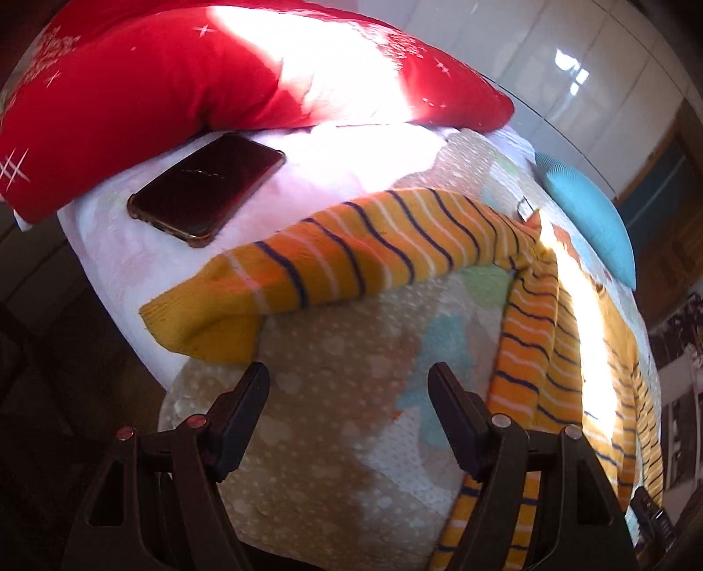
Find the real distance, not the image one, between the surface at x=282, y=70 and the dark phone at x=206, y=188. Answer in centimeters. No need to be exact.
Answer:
14 centimeters
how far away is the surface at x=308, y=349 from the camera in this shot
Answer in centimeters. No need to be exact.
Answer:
14 centimeters
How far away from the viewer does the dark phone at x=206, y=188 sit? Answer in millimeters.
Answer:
179 millimeters
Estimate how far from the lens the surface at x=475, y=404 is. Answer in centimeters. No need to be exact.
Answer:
8 centimeters
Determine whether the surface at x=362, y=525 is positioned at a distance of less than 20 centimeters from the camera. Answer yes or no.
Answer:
Yes
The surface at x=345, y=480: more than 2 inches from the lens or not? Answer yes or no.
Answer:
Yes
